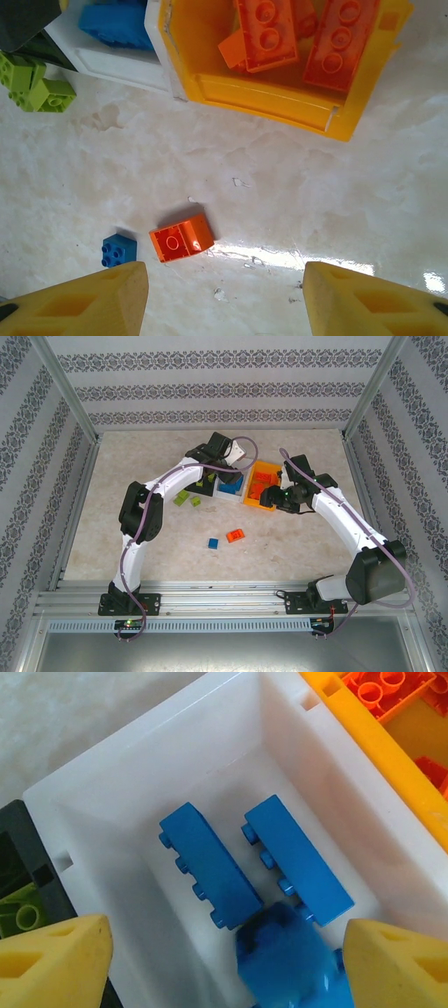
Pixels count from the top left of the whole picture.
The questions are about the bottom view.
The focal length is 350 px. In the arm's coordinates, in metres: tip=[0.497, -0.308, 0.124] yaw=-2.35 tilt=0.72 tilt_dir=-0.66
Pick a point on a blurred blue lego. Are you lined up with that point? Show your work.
Blurred blue lego: at (288, 955)
Going straight down, the gripper lands at: (244, 920)
Gap right in the picture ≈ 0.020 m
Gap up in the picture ≈ -0.013 m
Picture right, in the arm's axes = (cos(yaw), sin(yaw)) = (cos(-2.35), sin(-2.35)) = (-0.703, -0.711)
Picture up, in the arm's axes = (-sin(yaw), cos(yaw)) = (0.711, -0.703)
Move = gap right × picture right + gap up × picture up = 0.020 × (-0.703, -0.711) + (-0.013) × (0.711, -0.703) = (-0.023, -0.005) m
Target = tip + move = (0.497, -0.308) + (-0.023, -0.005) = (0.474, -0.313) m
Length of the move = √((-0.023)² + (-0.005)²) = 0.024 m
Lined up (within 0.02 m)? 0.024 ≥ 0.02, so no
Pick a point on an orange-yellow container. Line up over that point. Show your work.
Orange-yellow container: at (364, 727)
Going straight down, the gripper lands at: (244, 920)
Gap right in the picture ≈ 0.049 m
Gap up in the picture ≈ 0.070 m
Picture right, in the arm's axes = (cos(yaw), sin(yaw)) = (cos(-2.35), sin(-2.35)) = (-0.703, -0.711)
Picture up, in the arm's axes = (-sin(yaw), cos(yaw)) = (0.711, -0.703)
Move = gap right × picture right + gap up × picture up = 0.049 × (-0.703, -0.711) + 0.070 × (0.711, -0.703) = (0.015, -0.084) m
Target = tip + move = (0.497, -0.308) + (0.015, -0.084) = (0.512, -0.392) m
Length of the move = √(0.015² + (-0.084)²) = 0.085 m
Lined up before moving (within 0.02 m)? 0.085 ≥ 0.02, so no
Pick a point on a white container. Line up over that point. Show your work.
White container: at (153, 744)
Going straight down, the gripper lands at: (244, 920)
Gap right in the picture ≈ -0.035 m
Gap up in the picture ≈ 0.072 m
Picture right, in the arm's axes = (cos(yaw), sin(yaw)) = (cos(-2.35), sin(-2.35)) = (-0.703, -0.711)
Picture up, in the arm's axes = (-sin(yaw), cos(yaw)) = (0.711, -0.703)
Move = gap right × picture right + gap up × picture up = -0.035 × (-0.703, -0.711) + 0.072 × (0.711, -0.703) = (0.076, -0.026) m
Target = tip + move = (0.497, -0.308) + (0.076, -0.026) = (0.573, -0.334) m
Length of the move = √(0.076² + (-0.026)²) = 0.080 m
Lined up before moving (within 0.02 m)? 0.080 ≥ 0.02, so no
